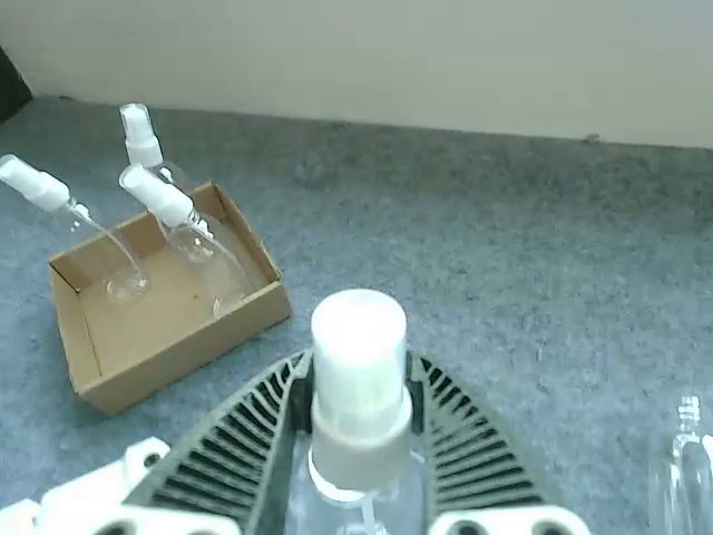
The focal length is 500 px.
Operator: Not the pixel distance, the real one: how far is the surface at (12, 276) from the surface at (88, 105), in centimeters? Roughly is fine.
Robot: approx 29 cm
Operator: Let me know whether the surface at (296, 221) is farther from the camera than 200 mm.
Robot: yes
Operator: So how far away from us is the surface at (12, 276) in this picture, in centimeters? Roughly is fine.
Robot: 47 cm from the camera.
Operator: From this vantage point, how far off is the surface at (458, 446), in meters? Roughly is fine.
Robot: 0.09 m, roughly.
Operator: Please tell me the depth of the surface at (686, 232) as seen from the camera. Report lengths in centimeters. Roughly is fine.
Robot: I'd estimate 40 cm.
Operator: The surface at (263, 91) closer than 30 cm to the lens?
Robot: no
